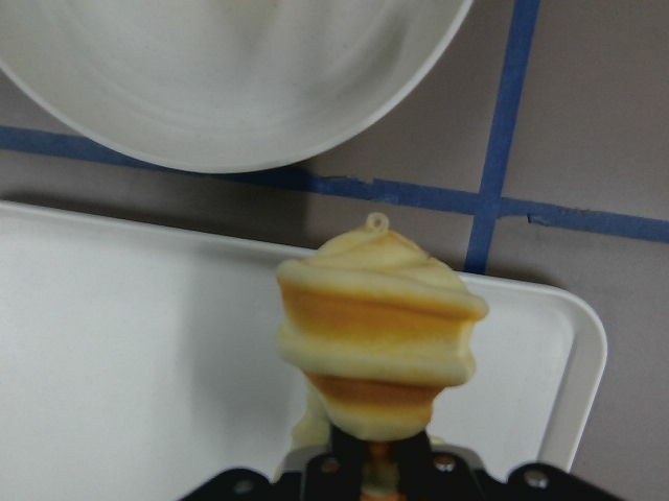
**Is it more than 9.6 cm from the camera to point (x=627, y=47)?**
yes

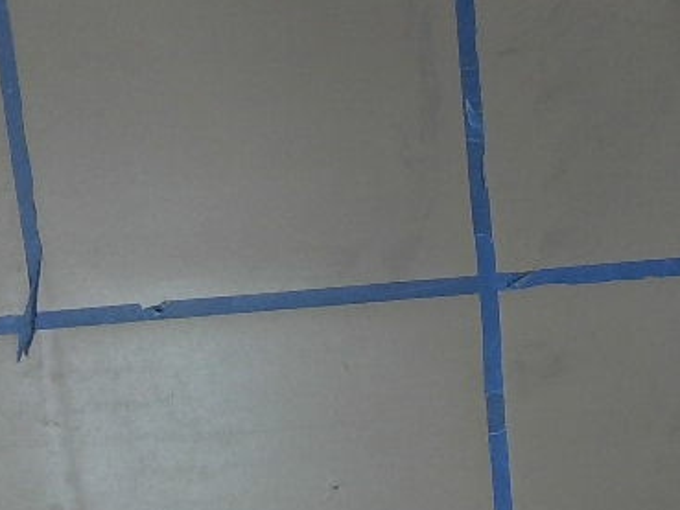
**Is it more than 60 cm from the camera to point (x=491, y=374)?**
no

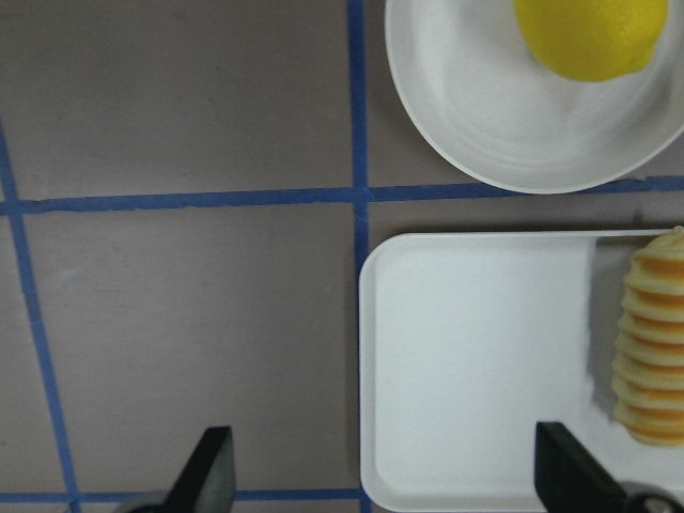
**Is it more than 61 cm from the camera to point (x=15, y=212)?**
no

